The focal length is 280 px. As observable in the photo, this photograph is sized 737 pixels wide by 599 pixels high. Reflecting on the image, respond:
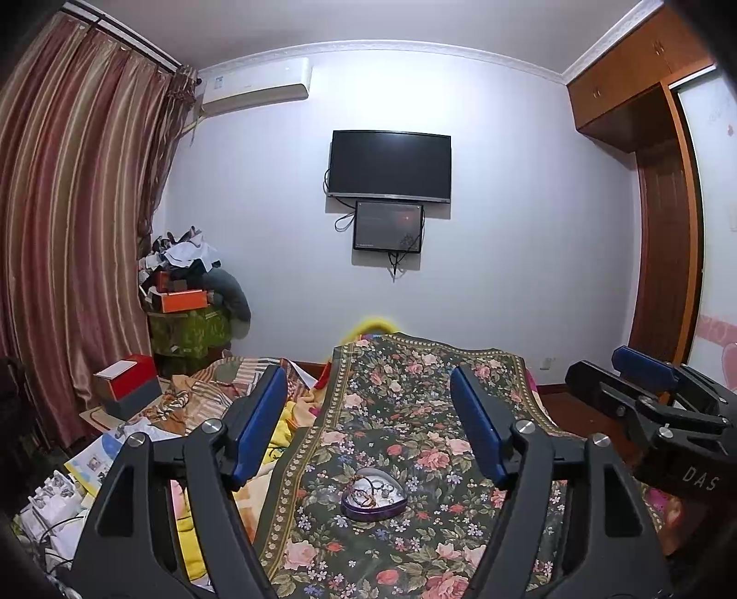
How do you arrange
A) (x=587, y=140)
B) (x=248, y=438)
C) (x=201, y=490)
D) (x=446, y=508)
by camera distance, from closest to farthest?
(x=201, y=490)
(x=248, y=438)
(x=446, y=508)
(x=587, y=140)

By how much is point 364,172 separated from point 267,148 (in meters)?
0.706

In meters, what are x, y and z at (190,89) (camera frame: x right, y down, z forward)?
(-1.431, -1.654, 1.451)

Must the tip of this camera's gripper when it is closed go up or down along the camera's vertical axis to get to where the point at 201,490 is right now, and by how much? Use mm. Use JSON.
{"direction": "down", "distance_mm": 19}

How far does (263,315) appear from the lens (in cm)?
180.2

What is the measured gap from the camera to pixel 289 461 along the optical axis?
1.468ft

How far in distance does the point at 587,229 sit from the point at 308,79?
222.7cm

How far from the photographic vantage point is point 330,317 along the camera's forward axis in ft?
5.854

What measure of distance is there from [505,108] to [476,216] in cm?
87.2

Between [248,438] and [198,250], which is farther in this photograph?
[198,250]

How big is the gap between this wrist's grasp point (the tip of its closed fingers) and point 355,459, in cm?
43.3

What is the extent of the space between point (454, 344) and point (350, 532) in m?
1.578

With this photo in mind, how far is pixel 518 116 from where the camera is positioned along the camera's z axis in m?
1.483

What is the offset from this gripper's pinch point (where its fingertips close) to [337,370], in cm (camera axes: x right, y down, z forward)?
(-10.2, 20.1, 75.2)

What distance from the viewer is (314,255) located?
1.725m

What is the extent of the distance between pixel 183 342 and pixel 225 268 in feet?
1.974

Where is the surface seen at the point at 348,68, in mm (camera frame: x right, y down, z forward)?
(-152, -1591, 1500)

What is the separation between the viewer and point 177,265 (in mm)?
1371

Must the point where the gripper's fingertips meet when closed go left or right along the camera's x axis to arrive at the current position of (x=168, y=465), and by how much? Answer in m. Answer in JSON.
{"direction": "left", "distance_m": 0.066}

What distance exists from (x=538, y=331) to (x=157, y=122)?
10.368ft

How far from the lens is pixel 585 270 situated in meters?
1.618

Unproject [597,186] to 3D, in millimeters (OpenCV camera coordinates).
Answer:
(1730, -842, 1511)

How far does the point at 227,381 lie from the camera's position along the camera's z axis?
41.67 inches

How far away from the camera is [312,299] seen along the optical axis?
1.770 meters

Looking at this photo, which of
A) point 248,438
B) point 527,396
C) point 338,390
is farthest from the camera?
point 527,396

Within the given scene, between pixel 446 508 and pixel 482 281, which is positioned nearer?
pixel 446 508

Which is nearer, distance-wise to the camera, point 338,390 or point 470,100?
point 338,390
